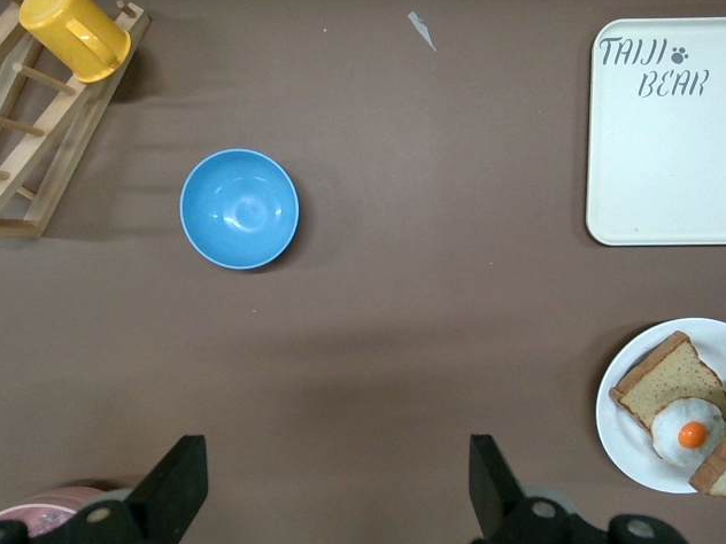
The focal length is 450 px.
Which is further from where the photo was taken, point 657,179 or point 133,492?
point 657,179

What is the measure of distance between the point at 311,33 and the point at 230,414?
0.487 metres

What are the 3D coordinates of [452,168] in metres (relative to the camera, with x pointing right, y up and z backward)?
(0.109, 0.127, -0.546)

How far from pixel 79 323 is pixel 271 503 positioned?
1.123ft

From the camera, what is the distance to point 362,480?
0.578m

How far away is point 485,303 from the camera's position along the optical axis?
1.829ft

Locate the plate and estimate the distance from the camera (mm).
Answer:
[626, 437], 543 mm

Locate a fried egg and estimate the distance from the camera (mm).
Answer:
[688, 432], 523 mm

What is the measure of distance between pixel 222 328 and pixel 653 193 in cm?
56.4

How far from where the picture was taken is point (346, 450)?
1.889 feet

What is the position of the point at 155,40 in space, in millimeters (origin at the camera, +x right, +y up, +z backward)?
(-252, 281, -541)

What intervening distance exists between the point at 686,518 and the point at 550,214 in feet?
1.448

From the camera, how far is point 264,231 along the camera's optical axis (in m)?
0.545

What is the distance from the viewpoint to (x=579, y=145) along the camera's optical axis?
1.773 feet

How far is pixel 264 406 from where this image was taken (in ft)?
1.881

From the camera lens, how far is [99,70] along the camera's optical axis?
0.475m

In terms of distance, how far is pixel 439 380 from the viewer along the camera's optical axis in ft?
1.857

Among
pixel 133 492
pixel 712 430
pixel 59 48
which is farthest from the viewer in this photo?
pixel 712 430

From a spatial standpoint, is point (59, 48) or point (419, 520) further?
point (419, 520)
